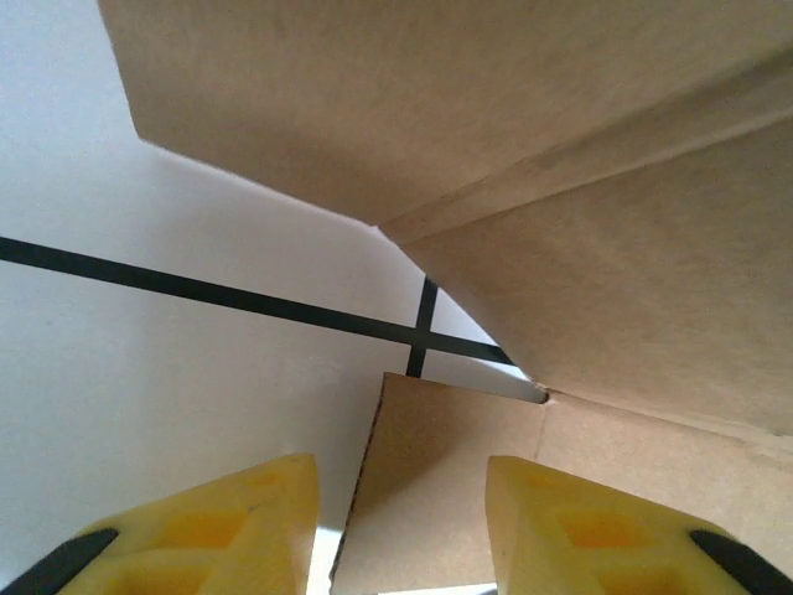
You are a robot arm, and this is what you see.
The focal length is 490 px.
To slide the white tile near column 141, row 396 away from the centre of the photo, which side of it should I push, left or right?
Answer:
Right.
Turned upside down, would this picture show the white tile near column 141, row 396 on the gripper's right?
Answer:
Yes.
